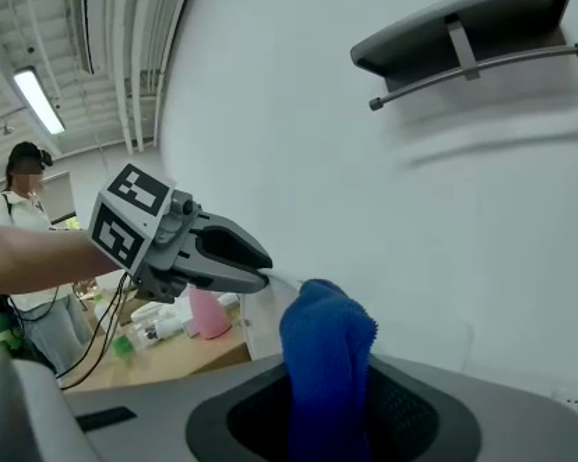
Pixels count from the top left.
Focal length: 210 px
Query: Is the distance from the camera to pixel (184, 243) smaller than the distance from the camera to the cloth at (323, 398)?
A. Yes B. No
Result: B
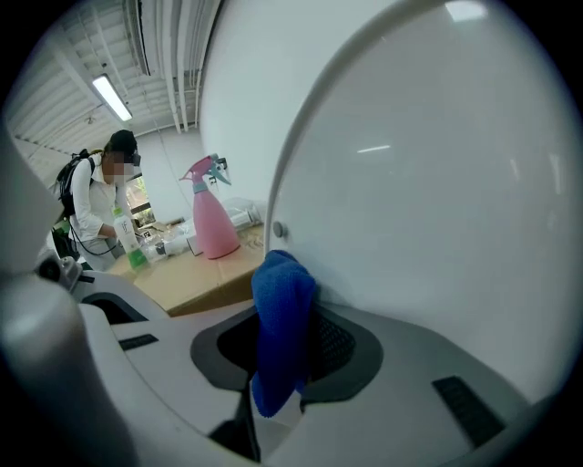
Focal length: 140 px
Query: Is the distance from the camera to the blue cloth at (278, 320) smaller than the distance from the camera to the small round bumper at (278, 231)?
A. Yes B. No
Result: A
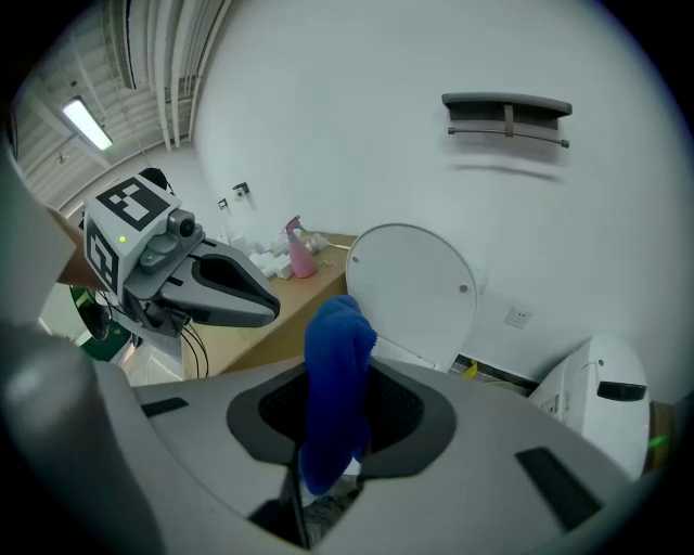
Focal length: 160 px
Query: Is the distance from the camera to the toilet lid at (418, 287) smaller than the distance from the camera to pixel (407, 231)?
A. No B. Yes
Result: A
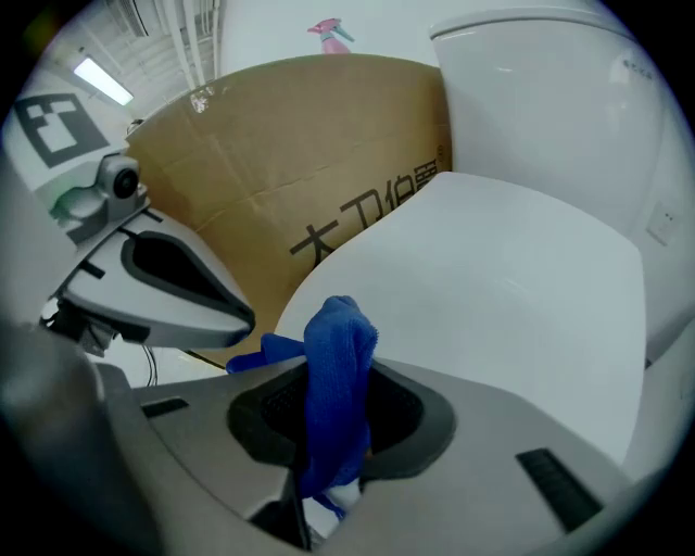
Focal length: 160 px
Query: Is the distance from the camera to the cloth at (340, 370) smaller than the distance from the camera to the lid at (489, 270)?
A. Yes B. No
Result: A
